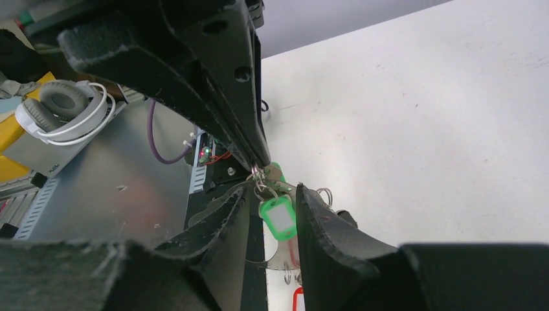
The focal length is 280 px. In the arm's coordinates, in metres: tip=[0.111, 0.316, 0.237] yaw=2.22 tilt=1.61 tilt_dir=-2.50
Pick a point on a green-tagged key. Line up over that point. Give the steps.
Green-tagged key: pixel (278, 218)
Spot straight below the gripper: (272, 191)
Error right in the picture ≈ -0.006 m, after correcting for the viewing angle (in raw pixels, the point is right of the landing spot)
Error up in the picture ≈ 0.002 m
Picture right, in the arm's axes = (cos(yaw), sin(yaw)) = (cos(2.22), sin(2.22)) = (-0.605, 0.797)
Picture up, in the arm's axes = (-sin(yaw), cos(yaw)) = (-0.797, -0.605)
Move = error right * picture right + error up * picture up = -0.006 * (-0.605, 0.797) + 0.002 * (-0.797, -0.605) = (0.002, -0.006) m
Goal = tip + move = (0.111, 0.316) + (0.002, -0.006) = (0.113, 0.310) m
Distance to move = sqrt(0.002^2 + (-0.006)^2) = 0.006 m
Lined up before the move (within 0.02 m)? 0.006 < 0.02, so yes
